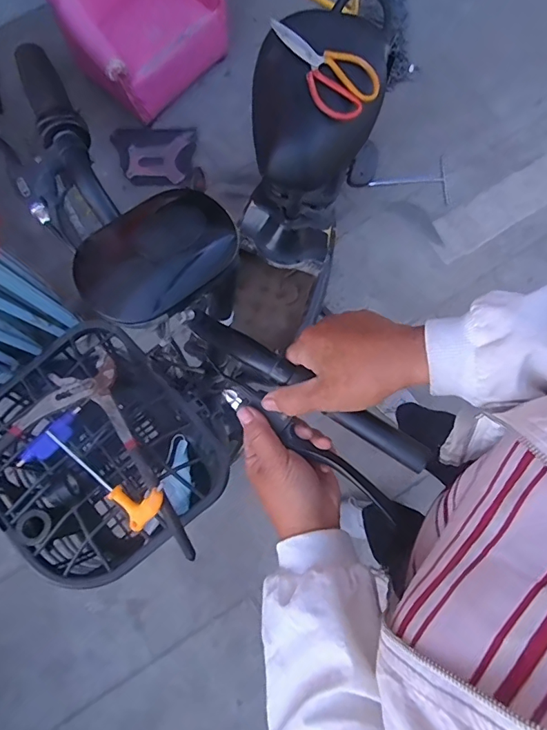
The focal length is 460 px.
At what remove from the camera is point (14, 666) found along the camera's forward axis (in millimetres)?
1313

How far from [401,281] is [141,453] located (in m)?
1.183

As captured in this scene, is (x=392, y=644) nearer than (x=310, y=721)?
Yes

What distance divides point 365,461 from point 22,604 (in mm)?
1004

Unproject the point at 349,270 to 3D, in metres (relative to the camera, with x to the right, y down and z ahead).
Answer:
(0.257, -0.320, 1.531)

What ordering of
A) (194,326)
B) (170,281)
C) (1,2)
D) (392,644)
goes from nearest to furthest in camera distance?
(392,644) < (170,281) < (194,326) < (1,2)

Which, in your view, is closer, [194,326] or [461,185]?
[194,326]

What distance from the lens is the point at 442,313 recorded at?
158.5 cm

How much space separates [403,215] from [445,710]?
1.482 meters

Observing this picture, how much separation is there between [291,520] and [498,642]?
197 millimetres

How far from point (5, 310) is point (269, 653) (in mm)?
1172

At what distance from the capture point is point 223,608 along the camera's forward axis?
1323 mm

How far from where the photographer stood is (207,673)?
1111 millimetres

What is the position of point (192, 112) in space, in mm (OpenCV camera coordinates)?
(-285, -895, 1639)

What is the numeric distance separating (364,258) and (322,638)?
133.7 cm

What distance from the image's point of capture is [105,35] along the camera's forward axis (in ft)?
4.573

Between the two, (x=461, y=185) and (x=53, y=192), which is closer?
(x=53, y=192)

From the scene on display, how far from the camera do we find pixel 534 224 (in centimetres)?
138.5

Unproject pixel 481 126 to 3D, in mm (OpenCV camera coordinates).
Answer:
(738, -846, 1577)

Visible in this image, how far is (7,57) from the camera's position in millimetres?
1805

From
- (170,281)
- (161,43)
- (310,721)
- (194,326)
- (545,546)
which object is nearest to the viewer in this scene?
(545,546)

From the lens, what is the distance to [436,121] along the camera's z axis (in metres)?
1.579

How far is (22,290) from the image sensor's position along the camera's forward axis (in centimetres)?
118.0
